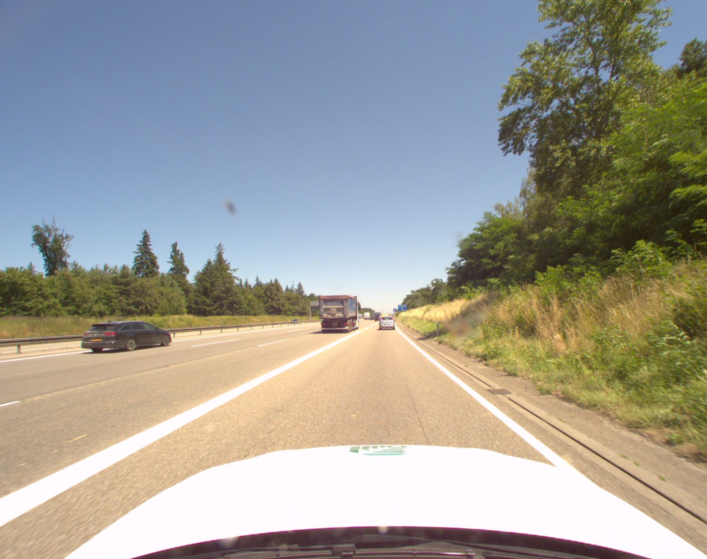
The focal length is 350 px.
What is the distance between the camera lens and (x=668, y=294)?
20.2 ft

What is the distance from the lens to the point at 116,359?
13707 millimetres

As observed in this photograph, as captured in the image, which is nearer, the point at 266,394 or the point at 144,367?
the point at 266,394

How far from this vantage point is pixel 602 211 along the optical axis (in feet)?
37.8

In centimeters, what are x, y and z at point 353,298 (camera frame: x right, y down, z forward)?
(15, 190, 3529)

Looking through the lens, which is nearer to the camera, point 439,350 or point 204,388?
point 204,388

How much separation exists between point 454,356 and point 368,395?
672 centimetres

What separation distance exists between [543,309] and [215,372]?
10.2m

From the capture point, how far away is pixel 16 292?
51951 mm

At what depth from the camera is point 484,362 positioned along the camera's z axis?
986 centimetres

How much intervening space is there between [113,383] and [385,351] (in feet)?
30.3

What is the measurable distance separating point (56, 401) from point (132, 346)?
1162cm

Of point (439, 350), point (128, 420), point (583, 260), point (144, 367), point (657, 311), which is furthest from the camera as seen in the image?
point (439, 350)

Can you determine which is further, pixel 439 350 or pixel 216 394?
pixel 439 350

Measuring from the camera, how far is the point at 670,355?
525cm

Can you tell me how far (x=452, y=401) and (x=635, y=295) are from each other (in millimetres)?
4785

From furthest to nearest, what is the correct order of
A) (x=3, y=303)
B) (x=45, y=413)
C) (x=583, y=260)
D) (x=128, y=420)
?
(x=3, y=303) → (x=583, y=260) → (x=45, y=413) → (x=128, y=420)

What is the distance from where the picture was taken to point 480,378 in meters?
8.10

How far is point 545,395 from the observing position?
20.0 ft

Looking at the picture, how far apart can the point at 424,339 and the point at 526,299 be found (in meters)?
8.46

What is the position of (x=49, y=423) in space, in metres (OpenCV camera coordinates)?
(-4.45, 2.10, 5.31)

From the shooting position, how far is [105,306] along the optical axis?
69683 millimetres

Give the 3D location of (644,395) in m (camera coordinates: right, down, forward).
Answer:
(4.17, 1.63, 4.69)
